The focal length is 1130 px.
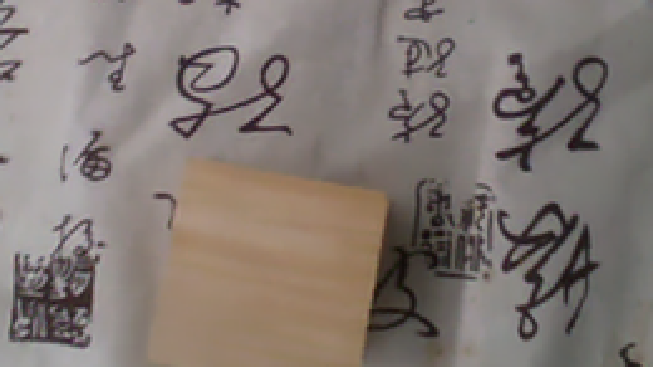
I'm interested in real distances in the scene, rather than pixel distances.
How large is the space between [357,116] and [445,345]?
80mm

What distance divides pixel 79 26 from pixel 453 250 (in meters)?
0.145

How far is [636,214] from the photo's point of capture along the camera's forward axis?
0.377m

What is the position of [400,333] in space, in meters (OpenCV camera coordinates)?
(0.024, 0.049, 0.379)

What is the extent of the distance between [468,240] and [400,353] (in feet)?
0.142

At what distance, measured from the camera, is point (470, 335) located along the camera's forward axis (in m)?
0.375

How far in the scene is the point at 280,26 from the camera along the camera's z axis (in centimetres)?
37.6

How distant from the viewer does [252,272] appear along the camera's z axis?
0.324 meters

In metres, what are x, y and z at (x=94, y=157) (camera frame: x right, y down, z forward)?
(-0.077, -0.009, 0.372)

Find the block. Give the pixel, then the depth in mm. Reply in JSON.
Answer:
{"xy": [267, 272], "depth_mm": 324}

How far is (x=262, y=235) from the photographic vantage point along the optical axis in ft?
1.062

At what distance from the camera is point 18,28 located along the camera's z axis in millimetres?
375

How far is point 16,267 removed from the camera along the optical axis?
0.375 m

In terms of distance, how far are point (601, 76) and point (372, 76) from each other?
7.5 centimetres

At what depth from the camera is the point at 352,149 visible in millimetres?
377
